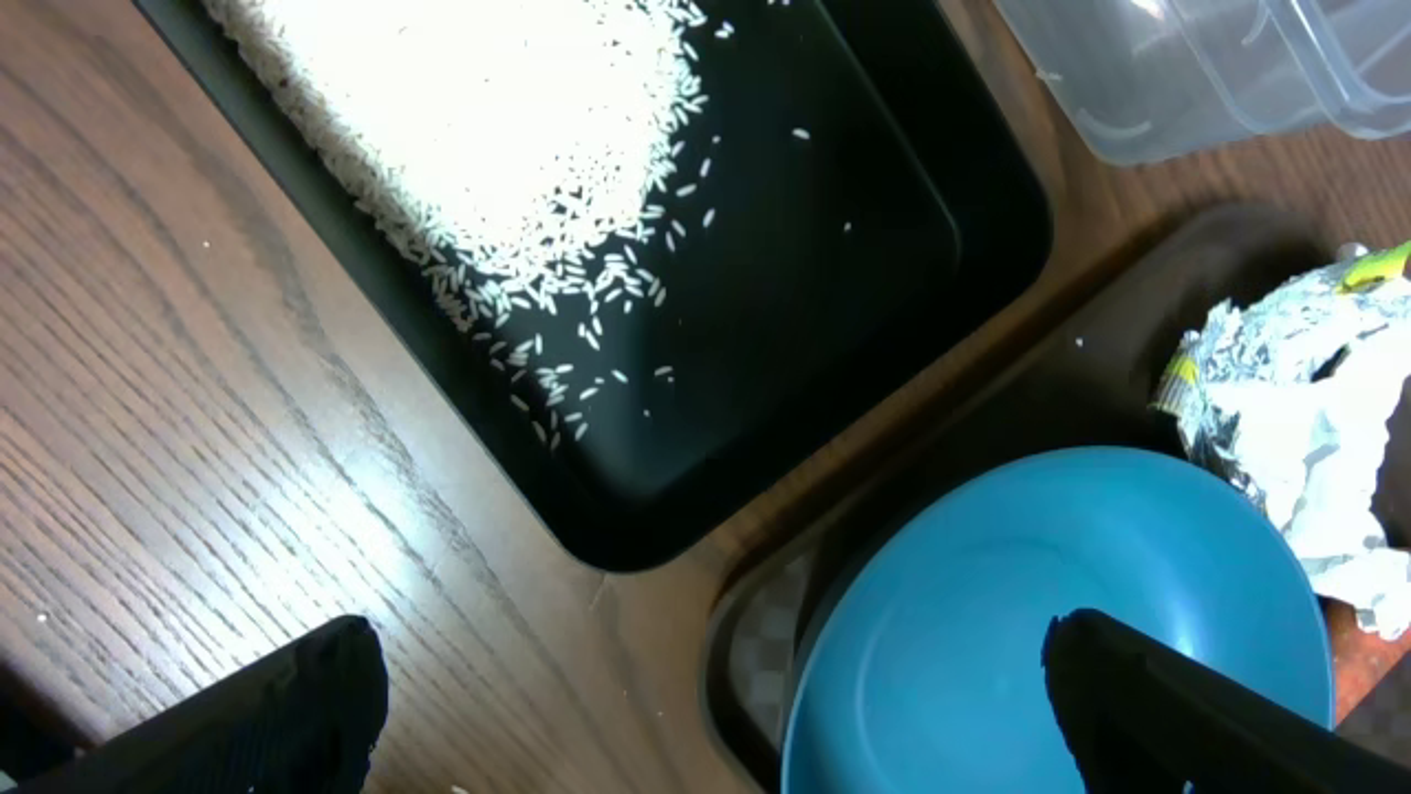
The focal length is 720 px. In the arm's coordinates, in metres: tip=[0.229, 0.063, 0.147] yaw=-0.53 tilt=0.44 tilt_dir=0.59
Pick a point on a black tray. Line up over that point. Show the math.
Black tray: at (810, 312)
Where the gripper would land: (617, 465)
Offset right in the image ≈ 0.067 m
Offset up in the image ≈ 0.054 m
Image right, in the arm's axes = (cos(yaw), sin(yaw)) = (cos(-0.53), sin(-0.53)) = (0.863, -0.506)
Image up, in the arm's axes = (-sin(yaw), cos(yaw)) = (0.506, 0.863)
Move = offset right × image right + offset up × image up = 0.067 × (0.863, -0.506) + 0.054 × (0.506, 0.863) = (0.085, 0.013) m
Target = tip + move = (0.229, 0.063) + (0.085, 0.013) = (0.314, 0.076) m
Length of the move = √(0.085² + 0.013²) = 0.086 m
Already lined up (within 0.02 m)? 0.086 ≥ 0.02, so no
